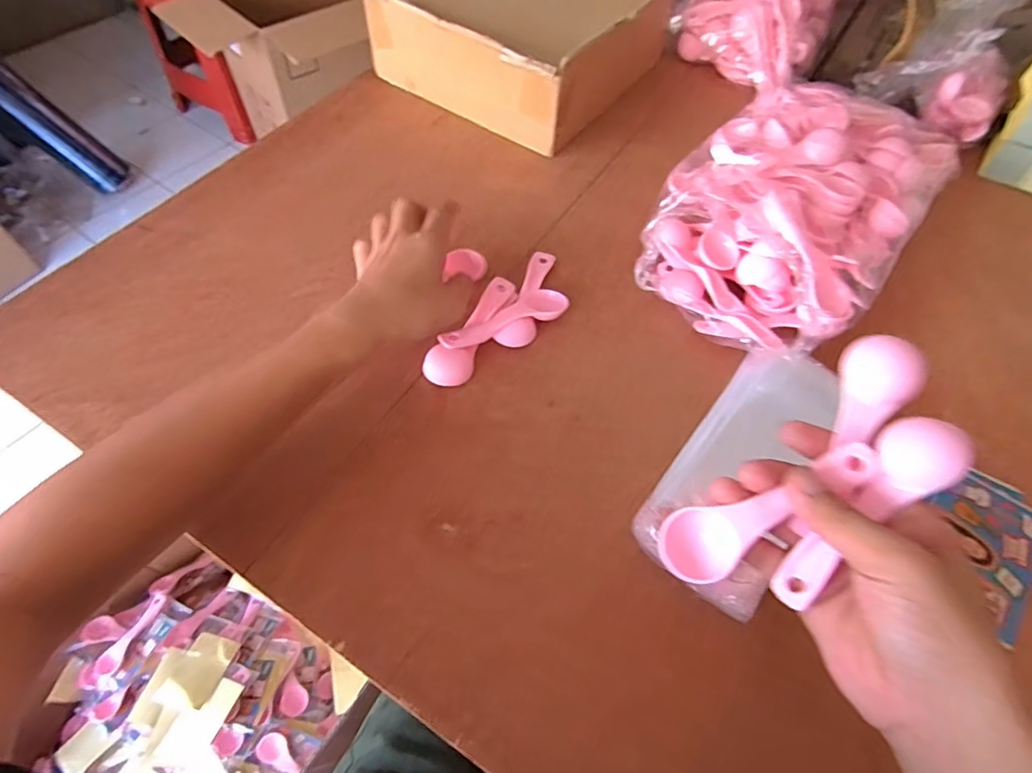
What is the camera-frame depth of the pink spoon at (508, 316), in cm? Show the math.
Opposite edges: (437, 339), (566, 297)
Actual size parallel to the image plane ≈ 11.2 cm
Size in the image = √((566 - 437)² + (339 - 297)²) = 136 px
Focal length ≈ 540 px
Distance = focal length · actual size / size in the image = 540 · 11.2 / 136 = 44.5 cm
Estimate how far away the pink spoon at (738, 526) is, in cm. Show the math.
Opposite edges: (658, 557), (877, 469)
Actual size parallel to the image plane ≈ 12.0 cm
Size in the image = √((877 - 658)² + (557 - 469)²) = 236 px
Distance = focal length · actual size / size in the image = 540 · 12.0 / 236 = 27.5 cm
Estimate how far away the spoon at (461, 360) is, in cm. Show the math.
Opposite edges: (515, 286), (430, 382)
Actual size parallel to the image plane ≈ 10.5 cm
Size in the image = √((515 - 430)² + (382 - 286)²) = 128 px
Distance = focal length · actual size / size in the image = 540 · 10.5 / 128 = 44.3 cm
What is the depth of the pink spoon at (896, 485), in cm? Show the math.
Opposite edges: (769, 588), (960, 429)
Actual size parallel to the image plane ≈ 12.2 cm
Size in the image = √((960 - 769)² + (588 - 429)²) = 249 px
Distance = focal length · actual size / size in the image = 540 · 12.2 / 249 = 26.5 cm
